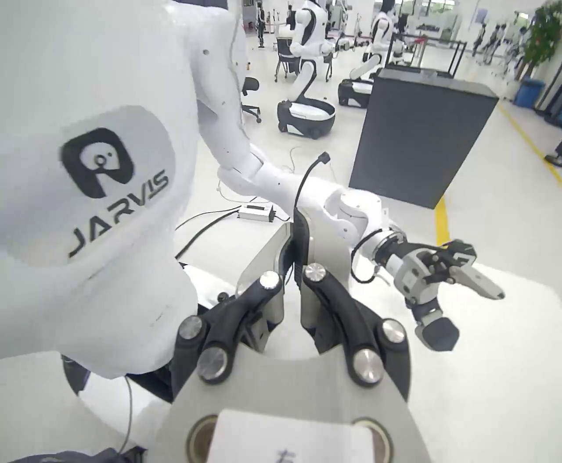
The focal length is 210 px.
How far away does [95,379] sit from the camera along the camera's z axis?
0.615 metres

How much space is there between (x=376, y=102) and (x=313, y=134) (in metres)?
1.320

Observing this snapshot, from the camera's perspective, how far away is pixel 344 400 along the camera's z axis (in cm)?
5.1

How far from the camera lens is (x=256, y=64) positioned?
4774 mm

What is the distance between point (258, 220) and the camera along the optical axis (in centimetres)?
162.0

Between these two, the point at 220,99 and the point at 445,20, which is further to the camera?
the point at 445,20

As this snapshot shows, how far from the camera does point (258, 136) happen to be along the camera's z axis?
2.620m

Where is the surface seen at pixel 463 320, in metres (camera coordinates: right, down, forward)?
(0.427, 0.255, 0.512)

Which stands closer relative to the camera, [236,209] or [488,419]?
[488,419]

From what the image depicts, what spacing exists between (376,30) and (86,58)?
4046 mm

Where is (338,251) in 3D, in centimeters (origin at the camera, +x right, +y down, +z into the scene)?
(2.3, 1.5, 9.9)

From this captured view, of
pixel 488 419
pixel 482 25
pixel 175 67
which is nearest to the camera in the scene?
pixel 175 67

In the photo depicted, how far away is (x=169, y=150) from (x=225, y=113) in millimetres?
216

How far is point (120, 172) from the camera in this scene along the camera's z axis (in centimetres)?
10.8

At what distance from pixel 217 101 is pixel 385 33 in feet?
12.628

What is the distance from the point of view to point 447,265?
0.264 meters

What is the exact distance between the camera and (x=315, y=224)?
0.357 ft

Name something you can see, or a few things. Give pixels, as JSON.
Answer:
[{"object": "zip tie", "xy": [300, 188]}]
